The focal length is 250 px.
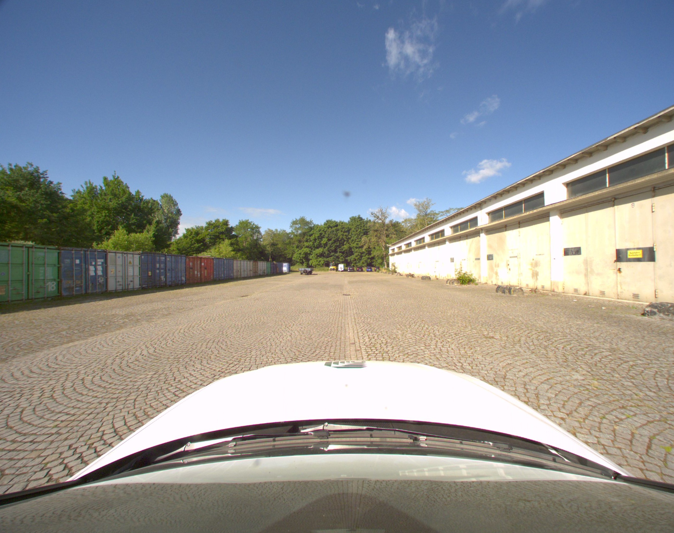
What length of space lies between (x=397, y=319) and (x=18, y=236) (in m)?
43.2

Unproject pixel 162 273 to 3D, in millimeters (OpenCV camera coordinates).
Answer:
(-13911, 623, 19582)

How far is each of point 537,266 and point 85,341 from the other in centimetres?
1726

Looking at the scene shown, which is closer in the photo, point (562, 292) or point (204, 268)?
point (562, 292)

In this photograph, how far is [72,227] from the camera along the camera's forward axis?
96.4ft

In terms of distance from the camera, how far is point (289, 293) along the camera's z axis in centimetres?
1533

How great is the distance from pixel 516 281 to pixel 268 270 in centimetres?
4125

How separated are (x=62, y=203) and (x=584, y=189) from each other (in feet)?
158

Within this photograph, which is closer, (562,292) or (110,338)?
(110,338)

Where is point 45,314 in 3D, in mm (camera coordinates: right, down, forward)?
(-10077, 1667, 8569)

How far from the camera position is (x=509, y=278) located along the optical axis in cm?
1502

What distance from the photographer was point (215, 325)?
22.2ft

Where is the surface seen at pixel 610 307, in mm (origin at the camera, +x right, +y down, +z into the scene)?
(8185, 1267, 7665)

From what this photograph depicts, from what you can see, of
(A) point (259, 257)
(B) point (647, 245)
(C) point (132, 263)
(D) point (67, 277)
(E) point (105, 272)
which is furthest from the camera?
(A) point (259, 257)

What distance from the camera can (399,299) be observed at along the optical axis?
36.2 ft

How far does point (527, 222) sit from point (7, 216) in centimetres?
4512

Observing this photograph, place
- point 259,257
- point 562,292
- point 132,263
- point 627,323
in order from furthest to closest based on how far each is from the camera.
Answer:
1. point 259,257
2. point 132,263
3. point 562,292
4. point 627,323

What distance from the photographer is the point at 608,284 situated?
9.34 metres

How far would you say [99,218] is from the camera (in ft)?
119

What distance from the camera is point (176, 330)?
6.50m

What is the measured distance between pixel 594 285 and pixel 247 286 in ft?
68.8

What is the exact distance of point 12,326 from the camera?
22.7 feet
